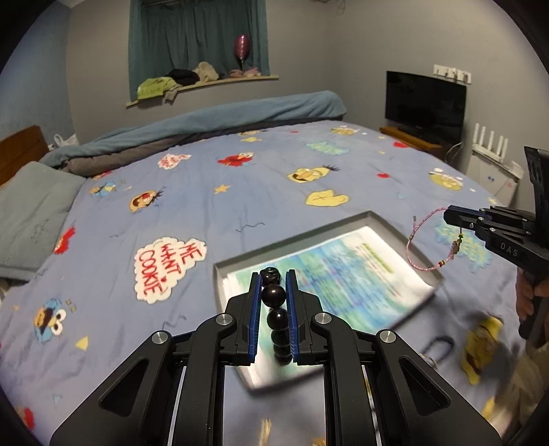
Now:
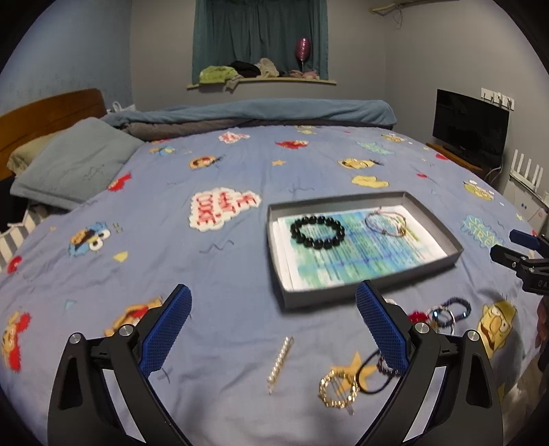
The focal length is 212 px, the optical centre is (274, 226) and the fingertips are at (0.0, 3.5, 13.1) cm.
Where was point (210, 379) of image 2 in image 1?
out of view
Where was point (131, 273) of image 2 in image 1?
[97, 362]
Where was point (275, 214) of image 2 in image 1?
[223, 271]
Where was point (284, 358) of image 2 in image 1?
[266, 441]
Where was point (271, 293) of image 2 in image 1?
[236, 375]
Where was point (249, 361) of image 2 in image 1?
out of view
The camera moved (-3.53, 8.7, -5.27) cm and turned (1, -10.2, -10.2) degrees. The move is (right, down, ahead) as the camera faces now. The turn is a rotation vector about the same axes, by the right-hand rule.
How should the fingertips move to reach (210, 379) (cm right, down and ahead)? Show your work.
Match in image 1: out of view, so can't triangulate
Estimated depth ≈ 15.8 cm
Right of the camera ≈ -6.1 cm
Down from the camera ≈ 14.8 cm
Offset = (right, down, depth) - fingertips = (-6.1, 14.8, 15.8) - (0.0, 3.5, 13.1) = (-6.1, 11.3, 2.7) cm
If I closed now, would that point be between the fingertips? no
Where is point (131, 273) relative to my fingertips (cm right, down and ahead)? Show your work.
Match in image 1: (97, 362)
Lens distortion: too large to triangulate
Estimated depth ≈ 27.4 cm
Right of the camera ≈ -22.5 cm
Down from the camera ≈ 7.4 cm
Offset = (right, down, depth) - fingertips = (-22.5, 7.4, 27.4) - (0.0, 3.5, 13.1) = (-22.5, 3.9, 14.3) cm
If I closed now, would that point be between the fingertips? no
